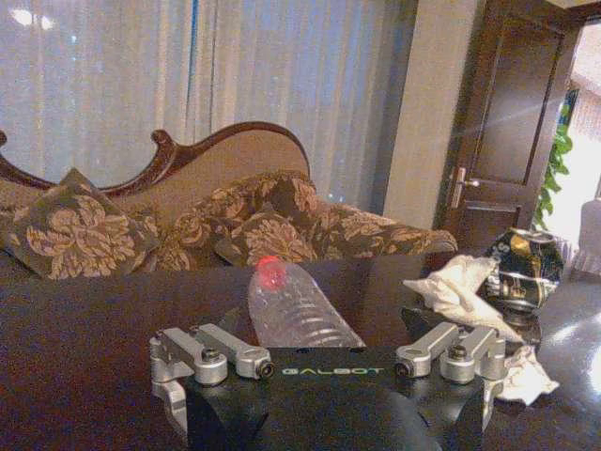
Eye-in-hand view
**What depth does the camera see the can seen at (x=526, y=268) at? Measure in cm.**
49.1 centimeters.

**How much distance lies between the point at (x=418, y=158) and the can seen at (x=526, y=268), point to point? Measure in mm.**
2101 millimeters.

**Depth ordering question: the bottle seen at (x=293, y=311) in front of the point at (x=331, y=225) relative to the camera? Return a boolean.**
True

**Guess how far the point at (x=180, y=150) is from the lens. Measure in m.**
1.684 meters.

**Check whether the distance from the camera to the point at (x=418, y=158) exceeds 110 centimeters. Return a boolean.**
True

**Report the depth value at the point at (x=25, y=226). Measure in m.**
1.105 meters.

